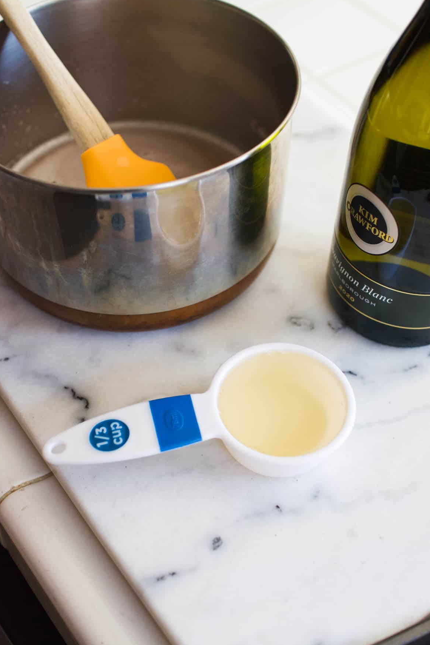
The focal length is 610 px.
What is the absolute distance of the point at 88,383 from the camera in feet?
1.48

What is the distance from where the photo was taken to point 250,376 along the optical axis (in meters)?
0.43

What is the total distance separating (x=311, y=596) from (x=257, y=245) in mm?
241

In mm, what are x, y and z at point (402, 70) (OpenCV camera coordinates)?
(130, -174, 424)

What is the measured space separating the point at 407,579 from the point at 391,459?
0.26 feet

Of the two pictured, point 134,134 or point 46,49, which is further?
point 134,134

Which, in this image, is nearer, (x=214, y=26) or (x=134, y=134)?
(x=214, y=26)

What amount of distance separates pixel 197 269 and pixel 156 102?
0.98 ft

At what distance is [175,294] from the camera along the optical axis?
0.43 m

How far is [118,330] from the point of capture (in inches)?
18.5

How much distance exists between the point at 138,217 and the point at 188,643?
0.81ft

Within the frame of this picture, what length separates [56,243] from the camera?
15.6 inches

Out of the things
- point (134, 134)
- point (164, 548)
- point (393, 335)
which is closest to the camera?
point (164, 548)

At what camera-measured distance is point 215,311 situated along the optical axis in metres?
0.50

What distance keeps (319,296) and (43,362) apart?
0.75 ft

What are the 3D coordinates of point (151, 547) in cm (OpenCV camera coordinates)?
(-4, 14, 37)

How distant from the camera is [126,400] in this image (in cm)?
44

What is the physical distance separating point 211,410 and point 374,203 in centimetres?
17

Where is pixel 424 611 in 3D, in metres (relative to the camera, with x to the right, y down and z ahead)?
(0.12, 0.17, 0.36)

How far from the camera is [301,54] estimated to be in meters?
0.82

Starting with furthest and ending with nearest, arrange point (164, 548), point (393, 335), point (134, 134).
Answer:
point (134, 134) → point (393, 335) → point (164, 548)

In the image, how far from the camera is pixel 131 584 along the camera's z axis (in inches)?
14.3

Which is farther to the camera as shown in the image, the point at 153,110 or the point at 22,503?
the point at 153,110
